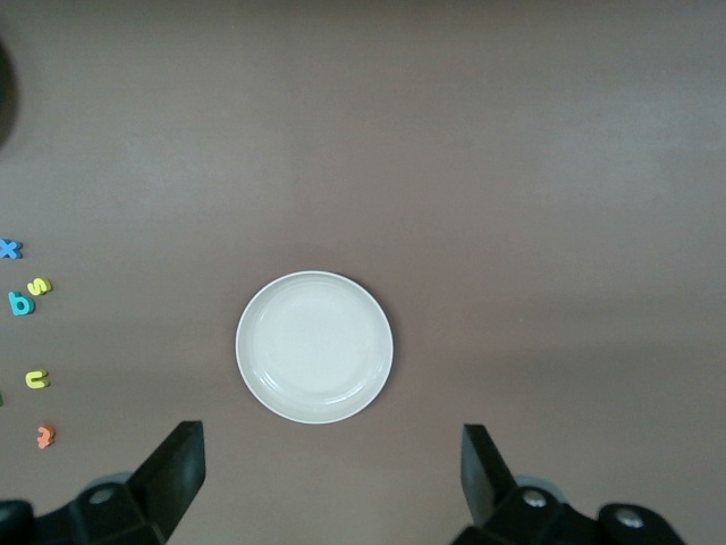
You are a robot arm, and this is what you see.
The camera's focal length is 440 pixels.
To pick up the beige plate, how wide is it across? -> ~20.0 centimetres
